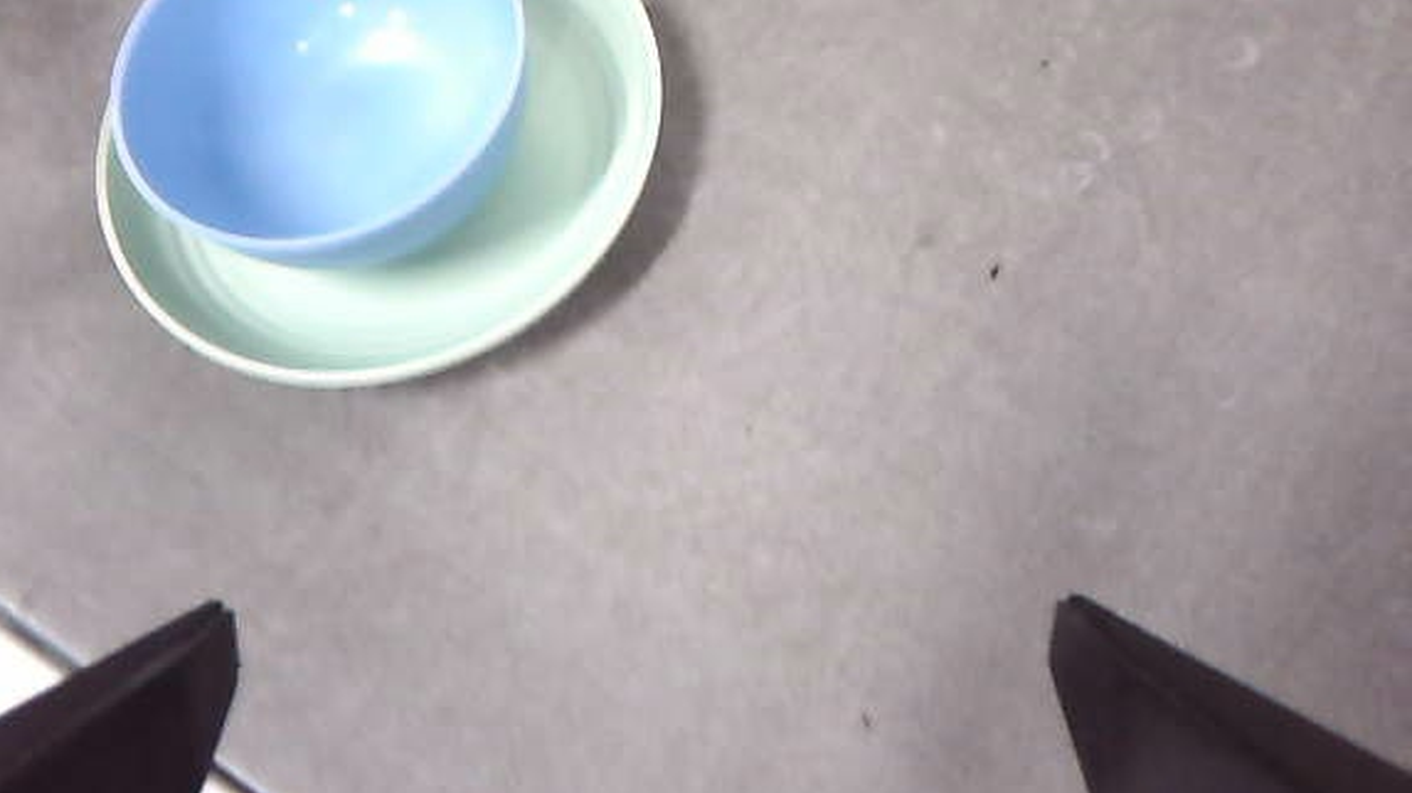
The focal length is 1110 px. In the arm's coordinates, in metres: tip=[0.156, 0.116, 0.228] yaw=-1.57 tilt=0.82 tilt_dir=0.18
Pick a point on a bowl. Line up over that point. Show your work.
Bowl: at (321, 70)
Where the gripper would land: (779, 789)
Offset right in the picture ≈ -0.153 m
Offset up in the picture ≈ 0.240 m
Picture right, in the arm's axes = (cos(yaw), sin(yaw)) = (cos(-1.57), sin(-1.57)) = (0.001, -1.000)
Picture up, in the arm's axes = (-sin(yaw), cos(yaw)) = (1.000, 0.001)
Move = offset right × picture right + offset up × picture up = -0.153 × (0.001, -1.000) + 0.240 × (1.000, 0.001) = (0.240, 0.153) m
Target = tip + move = (0.156, 0.116) + (0.240, 0.153) = (0.396, 0.269) m
Distance to move = √(0.240² + 0.153²) = 0.285 m
Lined up before moving (within 0.02 m)? 0.285 ≥ 0.02, so no
